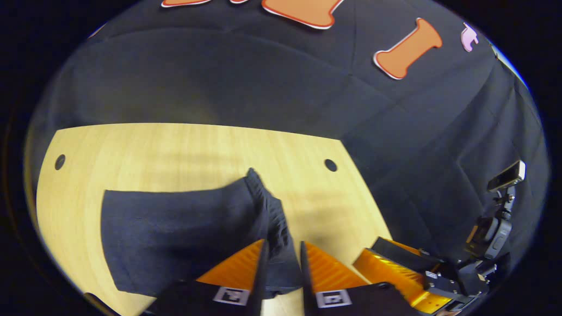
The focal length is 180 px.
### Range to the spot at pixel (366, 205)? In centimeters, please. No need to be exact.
56 cm

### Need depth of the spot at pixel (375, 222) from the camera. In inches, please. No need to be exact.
20 in

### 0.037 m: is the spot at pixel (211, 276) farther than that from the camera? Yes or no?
yes

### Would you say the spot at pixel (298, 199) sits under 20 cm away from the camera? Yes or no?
no

